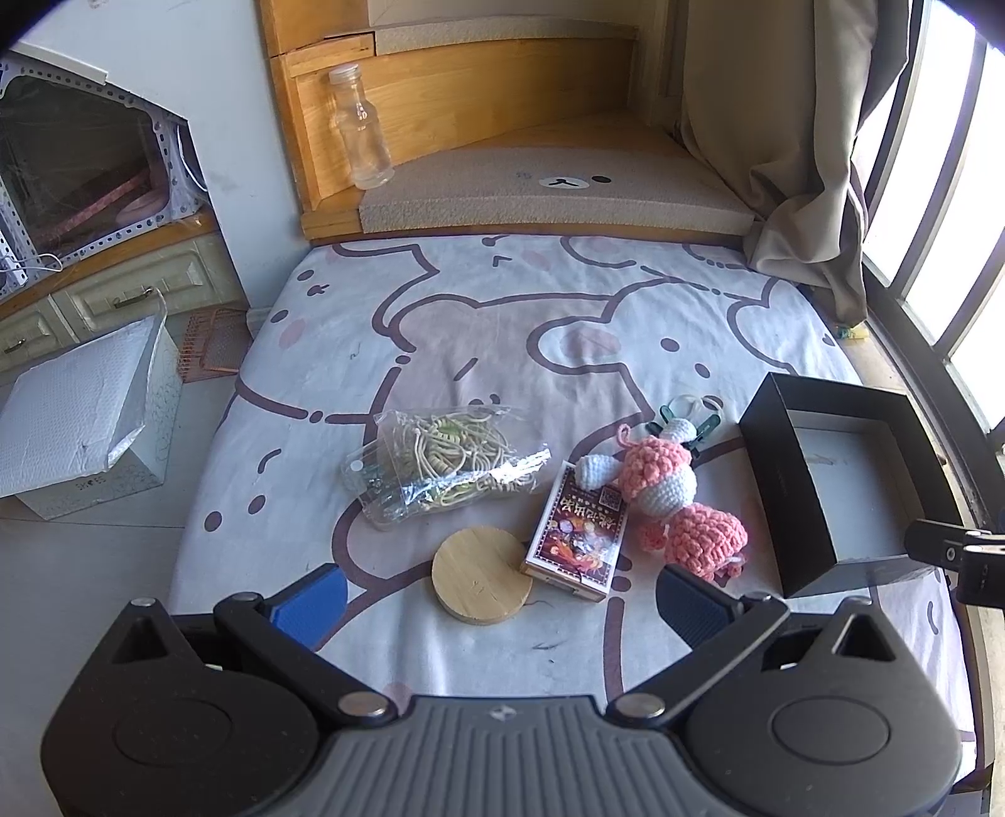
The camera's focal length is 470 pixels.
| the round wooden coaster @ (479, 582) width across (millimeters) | 58 |
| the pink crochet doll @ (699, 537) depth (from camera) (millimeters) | 276 |
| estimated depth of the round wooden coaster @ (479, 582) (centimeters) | 30.0 |
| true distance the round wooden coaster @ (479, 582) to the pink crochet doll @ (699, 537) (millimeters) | 145 |
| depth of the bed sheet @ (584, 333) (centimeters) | 45.3 |
